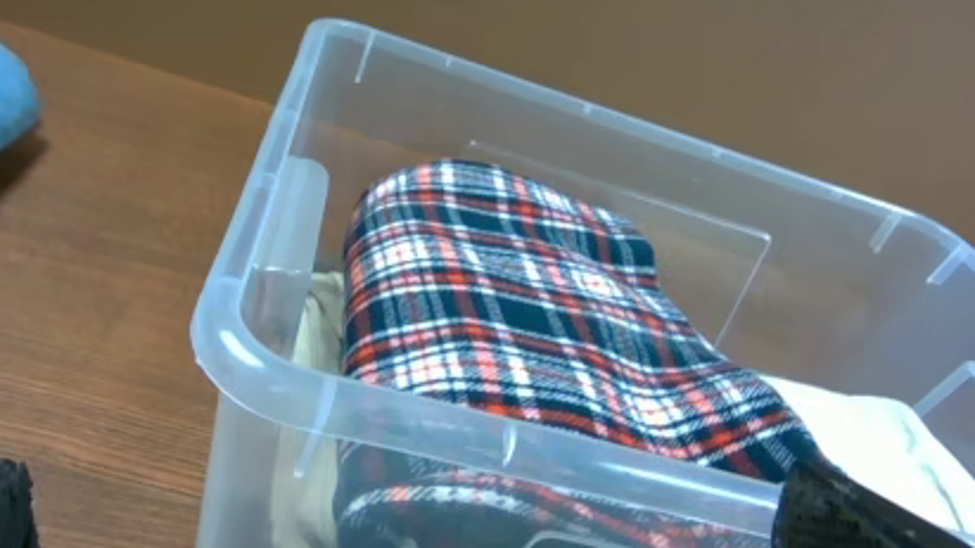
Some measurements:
In order to align with the cream cloth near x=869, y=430, should the arm translate left or right? Right
Tell me the along-axis distance from the gripper's tips to the cream cloth. 22.7 centimetres
